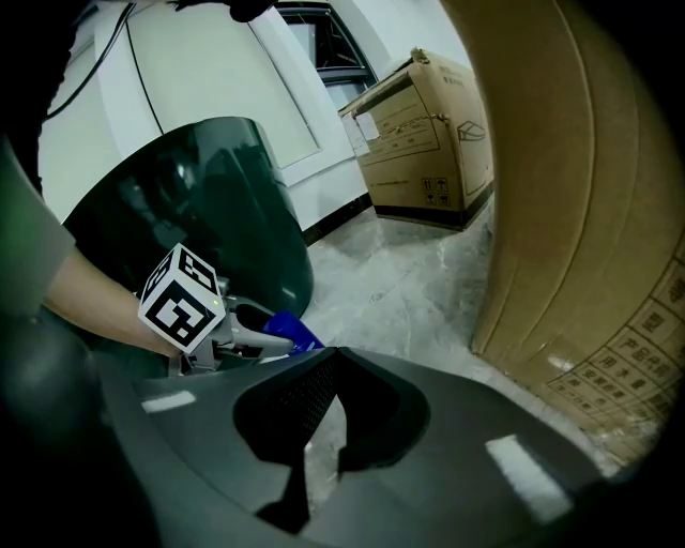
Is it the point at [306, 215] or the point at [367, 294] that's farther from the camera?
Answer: point at [306, 215]
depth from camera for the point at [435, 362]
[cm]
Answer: 23.8
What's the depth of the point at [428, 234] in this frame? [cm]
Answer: 51.1
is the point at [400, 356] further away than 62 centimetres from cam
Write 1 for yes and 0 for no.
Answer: 0
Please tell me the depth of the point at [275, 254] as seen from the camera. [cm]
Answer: 37.3
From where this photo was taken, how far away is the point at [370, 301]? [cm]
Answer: 40.8
